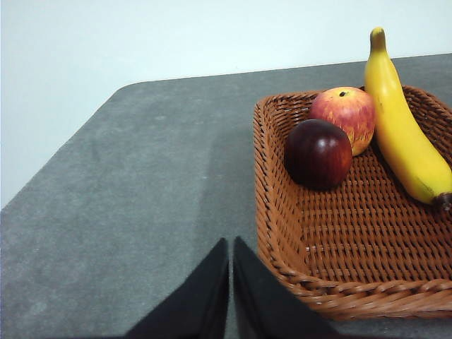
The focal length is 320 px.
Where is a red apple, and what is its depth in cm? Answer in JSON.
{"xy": [347, 107], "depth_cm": 32.2}
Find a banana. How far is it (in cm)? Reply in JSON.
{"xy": [418, 165], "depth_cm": 27.7}
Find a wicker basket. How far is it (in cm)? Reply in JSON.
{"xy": [361, 251], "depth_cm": 24.8}
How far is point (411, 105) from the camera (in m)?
0.369
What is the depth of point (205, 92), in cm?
62.7
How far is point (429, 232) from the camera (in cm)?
25.8
